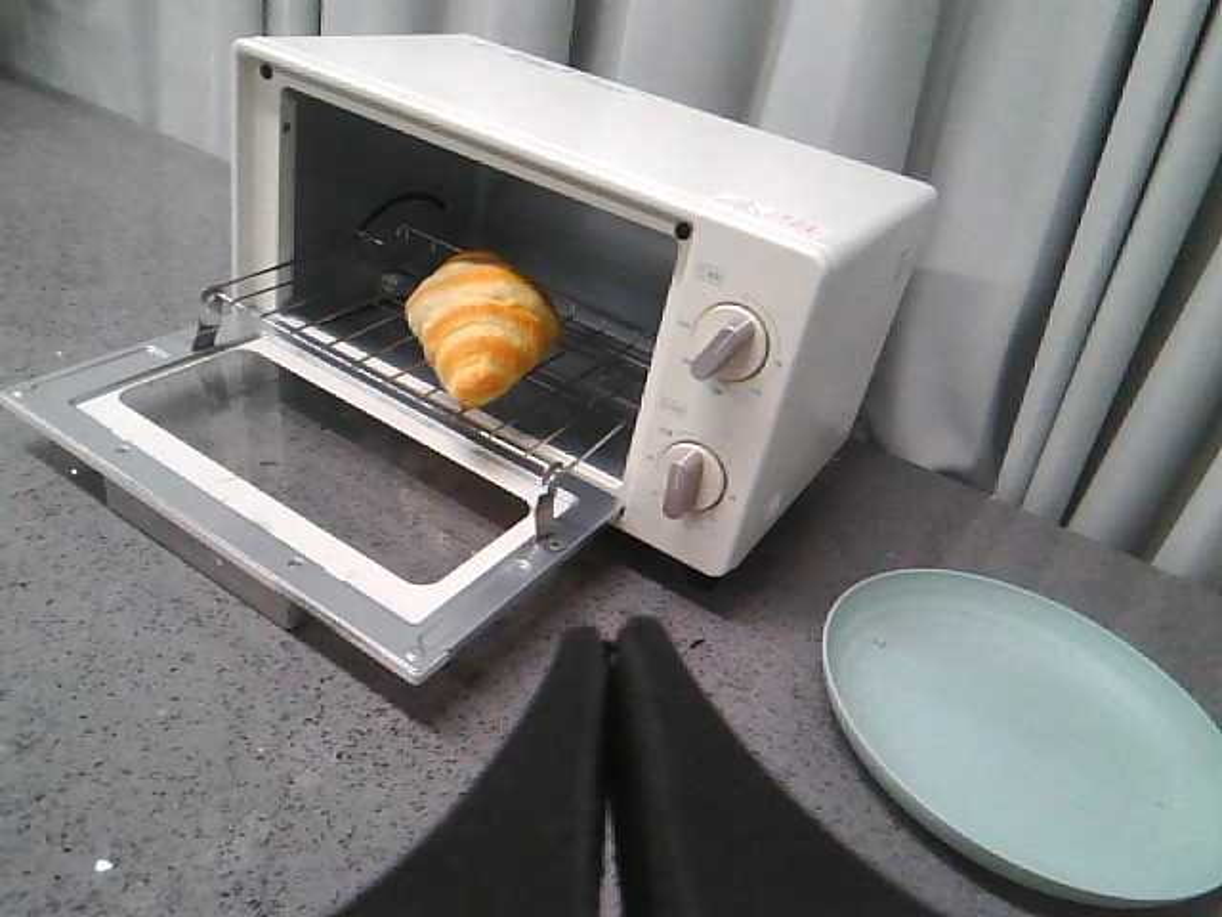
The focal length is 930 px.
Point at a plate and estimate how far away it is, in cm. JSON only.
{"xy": [1028, 736], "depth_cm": 46.0}
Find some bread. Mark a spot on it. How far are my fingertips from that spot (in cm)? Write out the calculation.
Where the fingertips would meet: at (624, 692), depth ≈ 11.7 cm
Bread: at (485, 323), depth ≈ 49.0 cm
Forward = object depth − fingertip depth = 49.0 − 11.7 = 37.3 cm
Right of the fingertips ≈ -7.0 cm
Down from the fingertips ≈ -9.2 cm
Total distance = √(forward² + right² + down²) = √(37.3² + (-7.0)² + (-9.2)²) = 39.1 cm
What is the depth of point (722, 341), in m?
0.41
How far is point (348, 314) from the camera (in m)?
0.62
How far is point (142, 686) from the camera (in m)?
0.39
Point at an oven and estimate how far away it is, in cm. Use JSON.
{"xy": [722, 262], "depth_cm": 41.4}
